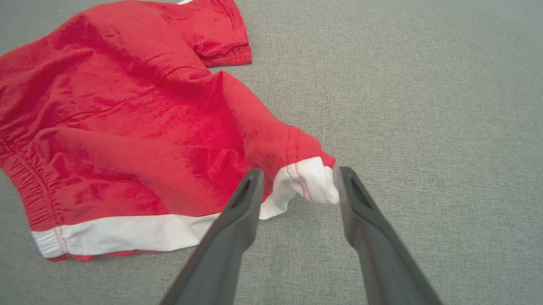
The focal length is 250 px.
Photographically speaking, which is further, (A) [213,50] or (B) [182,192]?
(A) [213,50]

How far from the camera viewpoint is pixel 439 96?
0.905 feet

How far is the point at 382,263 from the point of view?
65 mm

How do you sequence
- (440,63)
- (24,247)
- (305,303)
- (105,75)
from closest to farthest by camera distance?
(305,303)
(24,247)
(105,75)
(440,63)

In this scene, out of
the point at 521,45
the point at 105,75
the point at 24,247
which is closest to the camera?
the point at 24,247

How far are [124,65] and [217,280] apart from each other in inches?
10.45

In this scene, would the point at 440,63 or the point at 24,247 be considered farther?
the point at 440,63

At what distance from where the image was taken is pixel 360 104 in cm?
26.8

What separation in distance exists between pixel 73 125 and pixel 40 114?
0.107 ft

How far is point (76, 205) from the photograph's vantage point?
0.661 feet

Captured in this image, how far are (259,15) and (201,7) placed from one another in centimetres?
7.4

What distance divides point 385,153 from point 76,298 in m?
0.30

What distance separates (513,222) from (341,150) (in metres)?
0.18

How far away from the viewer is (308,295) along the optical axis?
0.20 meters

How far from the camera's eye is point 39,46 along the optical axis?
25.6 cm

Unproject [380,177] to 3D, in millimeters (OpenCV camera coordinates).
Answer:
(106, 25, 234)

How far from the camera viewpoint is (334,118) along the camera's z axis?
0.26 metres

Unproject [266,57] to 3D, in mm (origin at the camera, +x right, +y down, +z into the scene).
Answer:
(-5, -113, 297)

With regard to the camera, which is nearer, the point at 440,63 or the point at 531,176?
the point at 531,176

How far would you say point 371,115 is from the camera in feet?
0.86

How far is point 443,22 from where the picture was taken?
0.35 meters

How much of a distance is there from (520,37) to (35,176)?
0.62m

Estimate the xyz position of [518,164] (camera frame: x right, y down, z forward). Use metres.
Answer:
(0.263, 0.013, 0.239)
